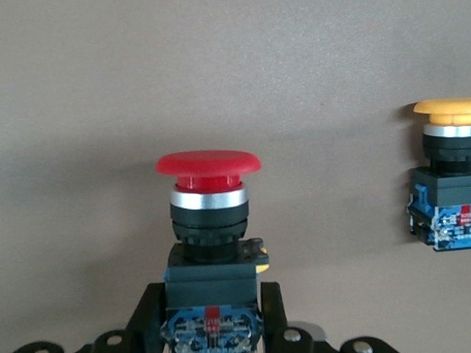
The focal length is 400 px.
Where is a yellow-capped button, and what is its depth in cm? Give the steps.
Pixel: (446, 110)
Edges: (456, 98), (456, 125)
Size in the image = 125 − 98 = 27 px
Actual size ≈ 1.3 cm
Depth = focal length × actual size / size in the image = 400 × 1.3 / 27 = 19.3 cm
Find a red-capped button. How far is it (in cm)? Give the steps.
Pixel: (202, 171)
Edges: (157, 171), (253, 171)
Size in the image = 253 − 157 = 96 px
Actual size ≈ 3.6 cm
Depth = focal length × actual size / size in the image = 400 × 3.6 / 96 = 15.0 cm
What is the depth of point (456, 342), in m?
0.237
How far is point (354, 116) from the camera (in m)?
0.219
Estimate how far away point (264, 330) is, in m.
0.123
